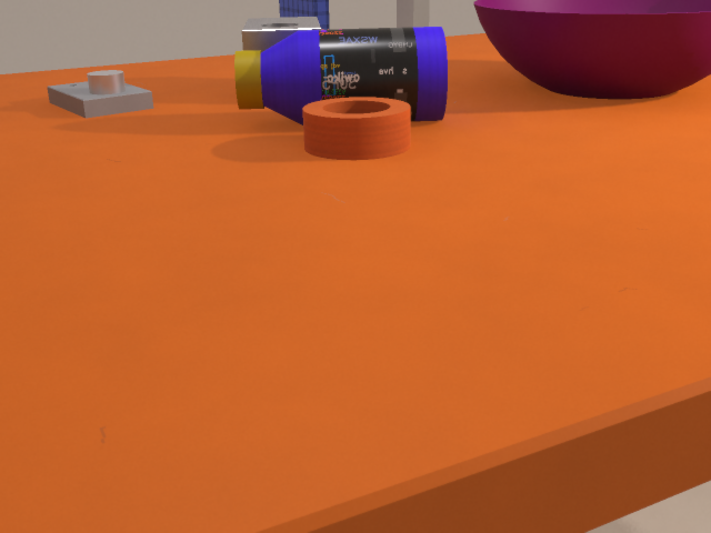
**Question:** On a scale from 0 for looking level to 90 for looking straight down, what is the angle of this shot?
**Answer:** 22°

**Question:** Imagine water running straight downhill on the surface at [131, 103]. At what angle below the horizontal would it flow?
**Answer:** 90°

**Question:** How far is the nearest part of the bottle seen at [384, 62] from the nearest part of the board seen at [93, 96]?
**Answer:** 7.3 cm

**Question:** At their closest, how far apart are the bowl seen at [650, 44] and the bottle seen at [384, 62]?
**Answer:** 4.9 cm

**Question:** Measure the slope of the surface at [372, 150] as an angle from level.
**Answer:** 90°

